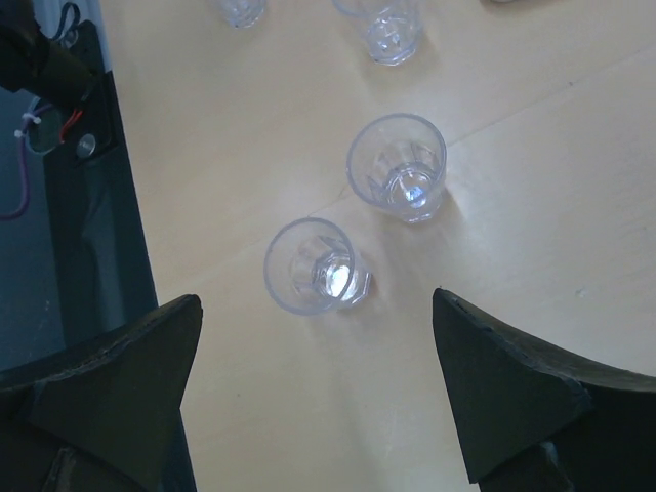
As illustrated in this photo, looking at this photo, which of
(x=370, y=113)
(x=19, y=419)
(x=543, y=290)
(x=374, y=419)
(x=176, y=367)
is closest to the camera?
(x=19, y=419)

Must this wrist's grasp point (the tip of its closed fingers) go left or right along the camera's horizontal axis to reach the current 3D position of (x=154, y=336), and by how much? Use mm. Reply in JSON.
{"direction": "left", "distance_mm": 42}

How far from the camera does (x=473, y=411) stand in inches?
4.24

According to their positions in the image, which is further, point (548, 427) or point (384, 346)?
point (384, 346)

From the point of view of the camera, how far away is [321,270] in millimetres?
336

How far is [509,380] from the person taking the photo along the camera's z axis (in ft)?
0.278

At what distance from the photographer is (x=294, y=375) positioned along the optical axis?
0.327 m

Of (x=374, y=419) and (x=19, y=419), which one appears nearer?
(x=19, y=419)

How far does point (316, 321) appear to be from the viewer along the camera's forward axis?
1.081 feet

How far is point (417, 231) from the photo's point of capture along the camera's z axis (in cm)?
31.3

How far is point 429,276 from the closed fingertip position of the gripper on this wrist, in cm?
17.4

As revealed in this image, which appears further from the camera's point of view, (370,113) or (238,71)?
(238,71)

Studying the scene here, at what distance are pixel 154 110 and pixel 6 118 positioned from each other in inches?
10.52

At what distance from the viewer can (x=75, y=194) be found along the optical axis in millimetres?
466

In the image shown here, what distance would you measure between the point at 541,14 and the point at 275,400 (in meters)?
0.369

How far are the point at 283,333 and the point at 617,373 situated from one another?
0.283 m

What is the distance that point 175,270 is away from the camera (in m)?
0.392

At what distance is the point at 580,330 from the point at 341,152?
224 mm

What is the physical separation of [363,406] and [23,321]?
410mm

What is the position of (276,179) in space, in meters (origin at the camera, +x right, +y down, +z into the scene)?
(-0.049, -0.063, 0.370)

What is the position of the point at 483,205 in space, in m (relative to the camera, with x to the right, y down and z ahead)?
(0.113, -0.032, 0.299)

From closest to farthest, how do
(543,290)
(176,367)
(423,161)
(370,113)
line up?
(176,367), (543,290), (423,161), (370,113)

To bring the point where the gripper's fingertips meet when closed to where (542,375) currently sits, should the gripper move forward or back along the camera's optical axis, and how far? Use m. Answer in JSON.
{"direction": "back", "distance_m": 0.077}

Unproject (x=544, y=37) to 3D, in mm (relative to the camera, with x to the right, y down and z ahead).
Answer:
(164, -162, 306)

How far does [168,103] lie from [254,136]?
128 mm

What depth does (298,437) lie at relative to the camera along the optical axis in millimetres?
316

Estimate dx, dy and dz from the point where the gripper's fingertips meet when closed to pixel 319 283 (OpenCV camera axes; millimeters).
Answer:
(-4, 9, 185)
